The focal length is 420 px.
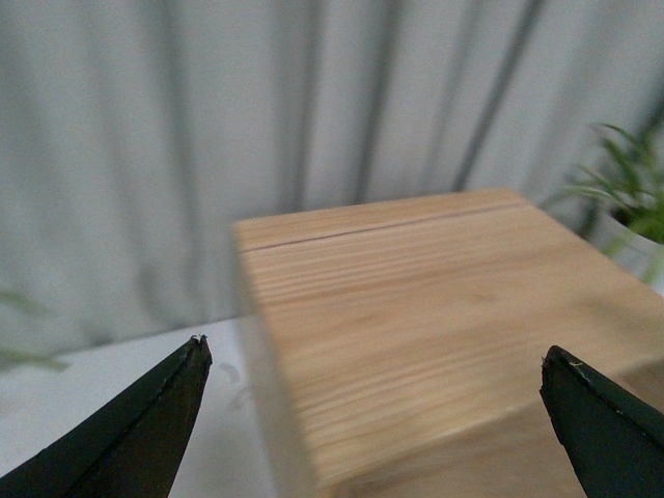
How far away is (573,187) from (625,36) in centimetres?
20.8

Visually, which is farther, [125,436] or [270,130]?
[270,130]

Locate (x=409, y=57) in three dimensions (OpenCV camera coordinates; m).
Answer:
(0.078, -0.199, 0.416)

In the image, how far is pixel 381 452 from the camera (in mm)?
221

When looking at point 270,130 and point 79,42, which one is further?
point 270,130

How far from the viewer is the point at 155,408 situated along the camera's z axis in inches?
2.97

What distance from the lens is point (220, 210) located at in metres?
0.445

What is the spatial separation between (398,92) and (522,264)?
21.8cm

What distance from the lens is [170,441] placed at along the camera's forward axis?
0.083 metres

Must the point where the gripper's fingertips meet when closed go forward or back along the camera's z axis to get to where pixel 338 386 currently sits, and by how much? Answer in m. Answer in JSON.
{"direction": "forward", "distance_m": 0.149}

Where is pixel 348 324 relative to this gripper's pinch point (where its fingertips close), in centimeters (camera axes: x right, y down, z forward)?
(0.2, 2.7, 18.9)

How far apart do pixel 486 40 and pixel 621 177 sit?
1.201ft

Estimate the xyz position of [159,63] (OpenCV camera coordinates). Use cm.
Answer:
(-14.2, -15.7, 33.8)

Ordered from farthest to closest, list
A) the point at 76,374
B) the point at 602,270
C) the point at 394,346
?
1. the point at 76,374
2. the point at 602,270
3. the point at 394,346

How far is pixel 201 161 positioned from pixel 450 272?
25.6 centimetres

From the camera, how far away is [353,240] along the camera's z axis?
14.70 inches

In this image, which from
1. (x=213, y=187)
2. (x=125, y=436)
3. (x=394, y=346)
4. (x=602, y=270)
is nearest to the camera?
(x=125, y=436)

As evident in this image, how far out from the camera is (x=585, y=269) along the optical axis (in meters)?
0.367

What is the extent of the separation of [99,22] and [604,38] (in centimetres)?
52.7

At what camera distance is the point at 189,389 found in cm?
8.9

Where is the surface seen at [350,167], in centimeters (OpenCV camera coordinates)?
(2.1, -10.0, 47.3)

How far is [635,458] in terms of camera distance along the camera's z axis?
72 mm

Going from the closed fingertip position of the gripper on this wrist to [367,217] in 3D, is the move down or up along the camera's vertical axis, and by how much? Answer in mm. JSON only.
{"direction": "up", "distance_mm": 58}

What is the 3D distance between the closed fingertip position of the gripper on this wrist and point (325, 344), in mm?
178

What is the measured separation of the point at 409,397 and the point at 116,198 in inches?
13.01

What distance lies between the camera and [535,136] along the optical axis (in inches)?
21.10

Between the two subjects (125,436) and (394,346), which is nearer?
(125,436)
